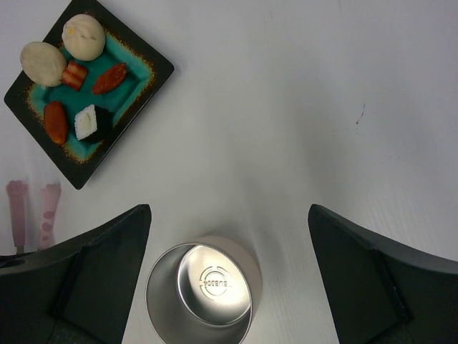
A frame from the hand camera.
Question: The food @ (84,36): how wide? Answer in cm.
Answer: Approximately 5.6 centimeters.

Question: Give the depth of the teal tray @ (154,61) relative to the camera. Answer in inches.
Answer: Estimated at 14.1 inches.

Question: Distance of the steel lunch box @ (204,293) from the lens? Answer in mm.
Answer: Roughly 336 millimeters.

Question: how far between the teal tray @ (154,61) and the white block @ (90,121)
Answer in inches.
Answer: Roughly 4.4 inches in a straight line.

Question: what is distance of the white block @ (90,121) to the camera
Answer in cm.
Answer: 35.6 centimeters, roughly.

